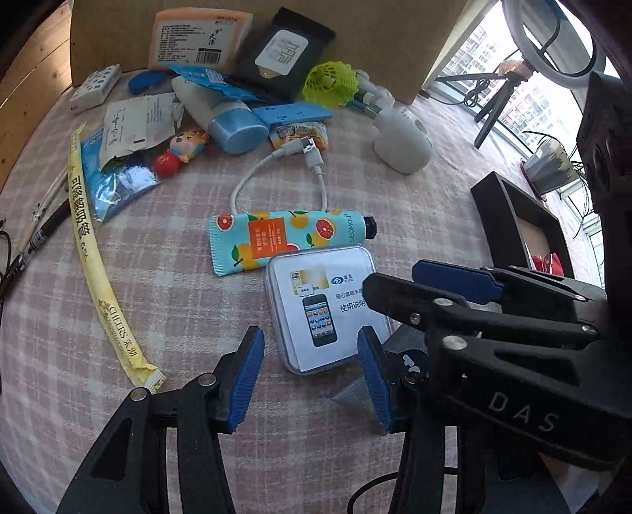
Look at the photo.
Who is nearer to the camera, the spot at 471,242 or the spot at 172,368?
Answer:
The spot at 172,368.
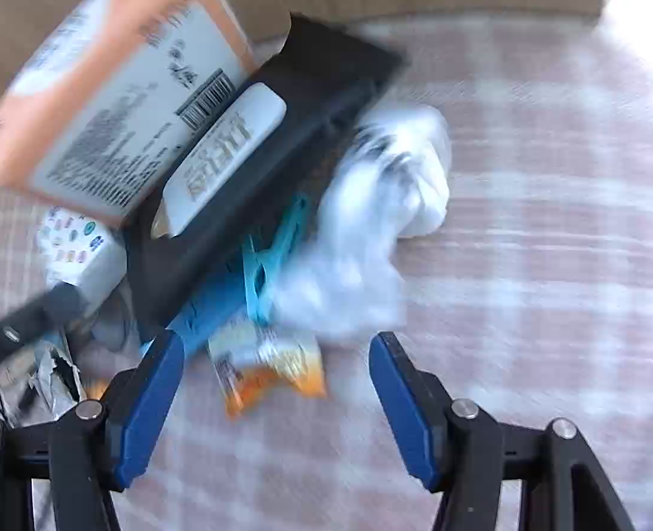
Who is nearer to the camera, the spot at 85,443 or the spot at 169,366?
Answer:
The spot at 85,443.
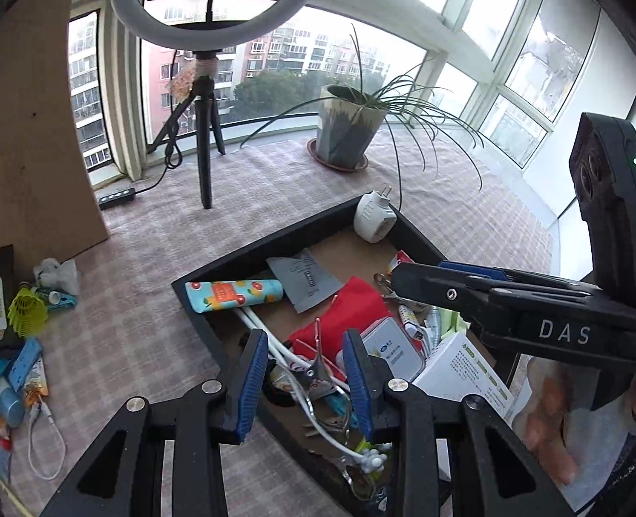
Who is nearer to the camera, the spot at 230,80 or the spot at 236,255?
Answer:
The spot at 236,255.
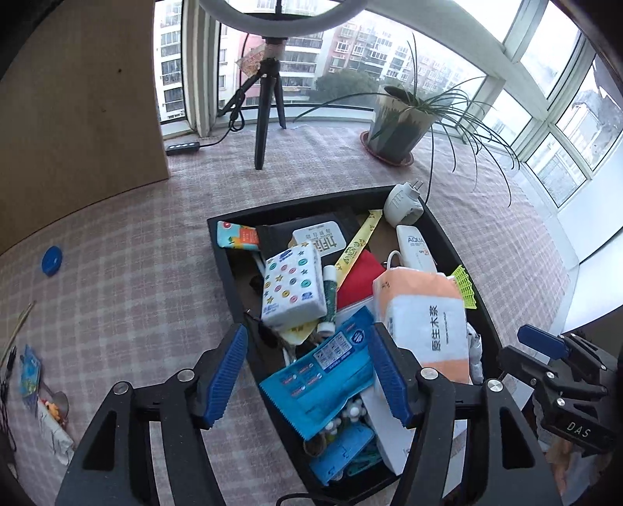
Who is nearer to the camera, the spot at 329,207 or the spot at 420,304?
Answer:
The spot at 420,304.
